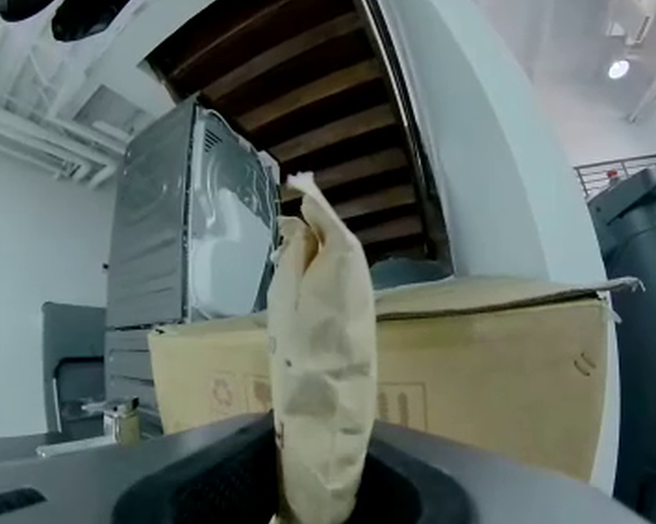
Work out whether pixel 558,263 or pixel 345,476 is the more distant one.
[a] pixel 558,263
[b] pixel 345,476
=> a
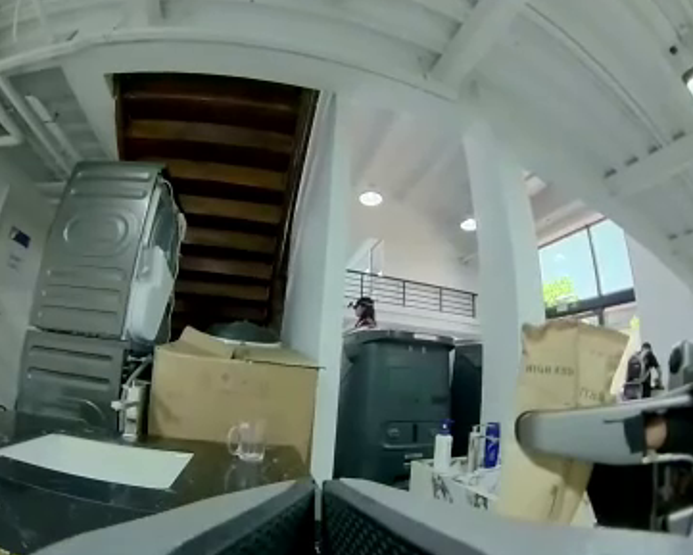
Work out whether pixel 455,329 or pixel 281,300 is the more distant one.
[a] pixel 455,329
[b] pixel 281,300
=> a
